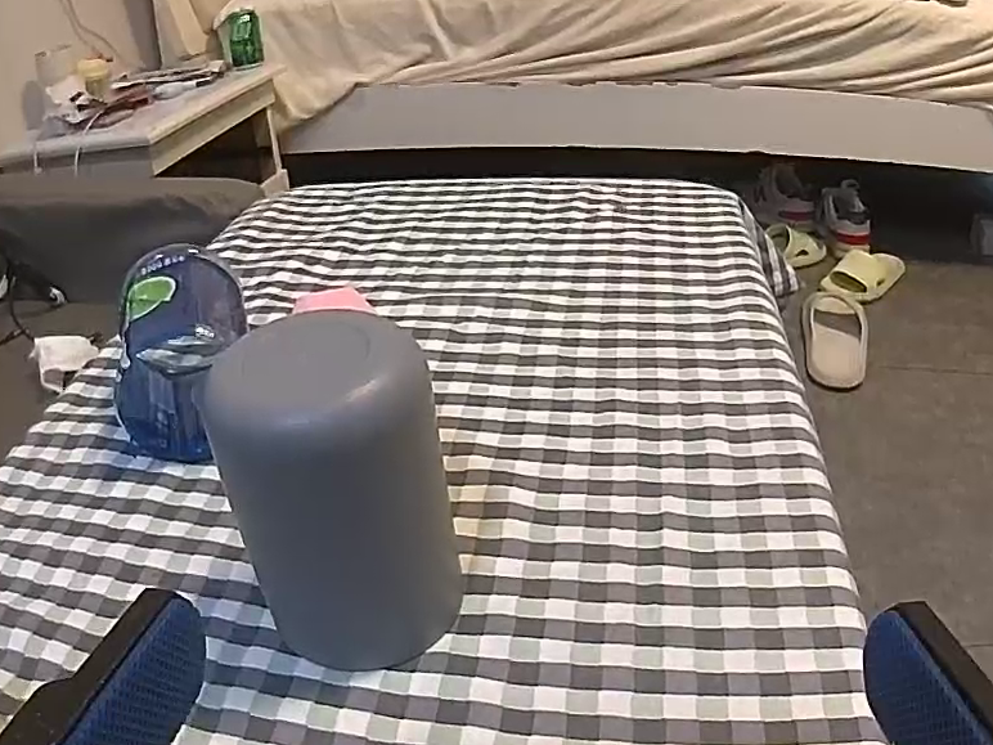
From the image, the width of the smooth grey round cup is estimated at 0.064 metres.
